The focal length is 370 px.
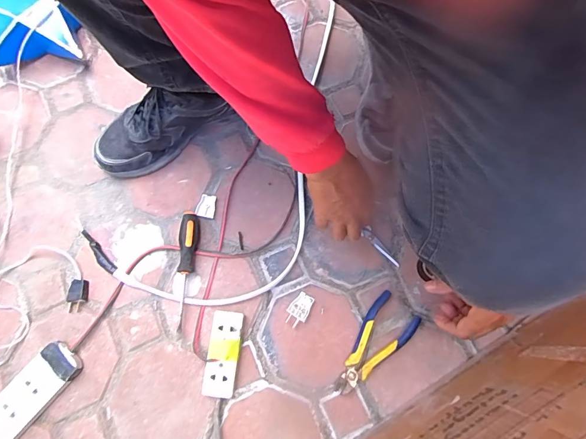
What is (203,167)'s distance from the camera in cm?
63.6

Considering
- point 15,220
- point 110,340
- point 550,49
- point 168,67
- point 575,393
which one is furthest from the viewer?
point 15,220

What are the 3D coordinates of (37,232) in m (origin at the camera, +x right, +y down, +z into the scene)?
(-0.424, 0.021, 0.608)

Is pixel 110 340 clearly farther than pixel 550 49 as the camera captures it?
Yes

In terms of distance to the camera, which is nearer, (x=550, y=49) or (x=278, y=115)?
(x=550, y=49)

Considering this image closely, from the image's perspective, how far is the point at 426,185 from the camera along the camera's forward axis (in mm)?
295

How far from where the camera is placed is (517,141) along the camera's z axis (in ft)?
0.83

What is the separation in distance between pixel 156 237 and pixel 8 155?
1.018 feet

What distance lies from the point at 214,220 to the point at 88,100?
1.131 feet

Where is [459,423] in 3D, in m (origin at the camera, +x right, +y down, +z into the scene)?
(0.164, 0.201, 0.366)

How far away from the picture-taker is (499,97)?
0.870 feet

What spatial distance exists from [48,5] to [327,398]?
793 millimetres

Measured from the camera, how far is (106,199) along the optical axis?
62.6 cm

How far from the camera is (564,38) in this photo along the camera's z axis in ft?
0.88

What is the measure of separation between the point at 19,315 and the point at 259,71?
0.54 m

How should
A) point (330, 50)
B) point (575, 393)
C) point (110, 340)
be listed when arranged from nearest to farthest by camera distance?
point (575, 393) → point (110, 340) → point (330, 50)

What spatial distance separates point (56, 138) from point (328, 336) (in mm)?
584

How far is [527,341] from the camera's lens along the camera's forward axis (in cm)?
48.3

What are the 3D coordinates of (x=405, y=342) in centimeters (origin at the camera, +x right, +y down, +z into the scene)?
(16.2, 17.7, 53.8)

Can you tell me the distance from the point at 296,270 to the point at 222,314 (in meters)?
0.13

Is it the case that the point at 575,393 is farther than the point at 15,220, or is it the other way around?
the point at 15,220

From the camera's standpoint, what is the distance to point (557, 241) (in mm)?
241

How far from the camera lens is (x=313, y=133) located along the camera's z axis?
15.21 inches
